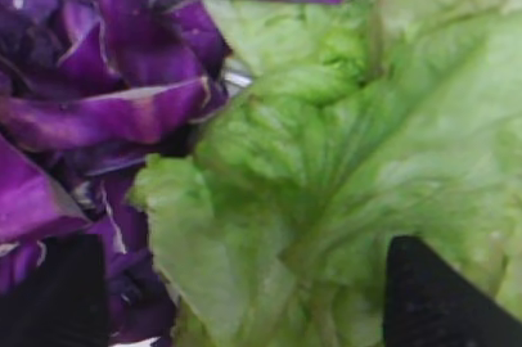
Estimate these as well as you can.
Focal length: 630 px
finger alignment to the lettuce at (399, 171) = Right: 2.7cm and up: 2.3cm.
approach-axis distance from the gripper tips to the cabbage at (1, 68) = 3.9cm.
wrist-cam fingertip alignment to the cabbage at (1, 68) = Left: 5.6cm and up: 3.1cm.
